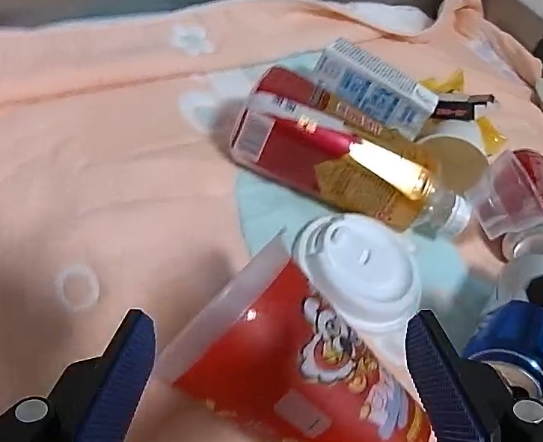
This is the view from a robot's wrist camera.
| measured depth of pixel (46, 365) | 19.7 cm |
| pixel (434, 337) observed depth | 10.2 cm |
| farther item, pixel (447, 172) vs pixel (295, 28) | pixel (295, 28) |
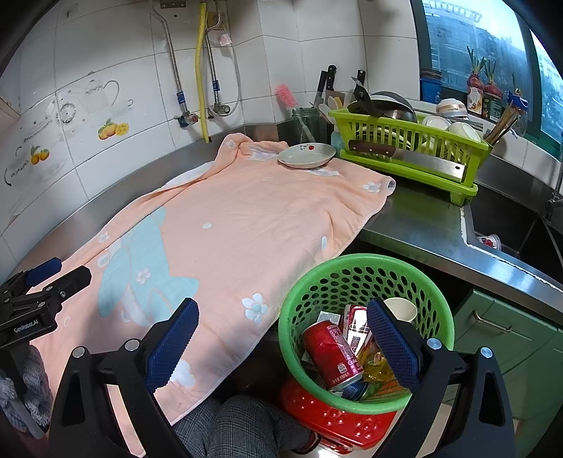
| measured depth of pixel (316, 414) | 35.8 cm |
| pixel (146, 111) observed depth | 46.8 cm |
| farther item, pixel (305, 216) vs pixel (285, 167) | pixel (285, 167) |
